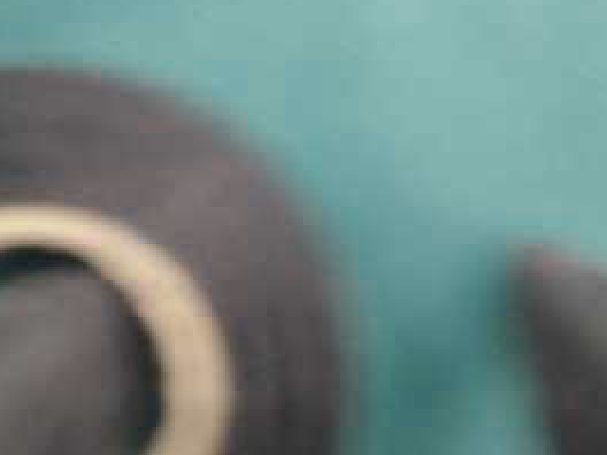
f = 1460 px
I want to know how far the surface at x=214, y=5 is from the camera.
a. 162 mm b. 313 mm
a
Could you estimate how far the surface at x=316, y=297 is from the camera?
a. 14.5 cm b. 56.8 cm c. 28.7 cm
a
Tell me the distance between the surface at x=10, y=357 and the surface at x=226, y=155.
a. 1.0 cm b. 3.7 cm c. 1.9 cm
b
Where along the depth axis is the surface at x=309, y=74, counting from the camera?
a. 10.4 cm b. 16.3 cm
b
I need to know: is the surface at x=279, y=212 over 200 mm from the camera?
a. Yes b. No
b
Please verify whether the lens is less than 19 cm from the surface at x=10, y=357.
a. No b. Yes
b
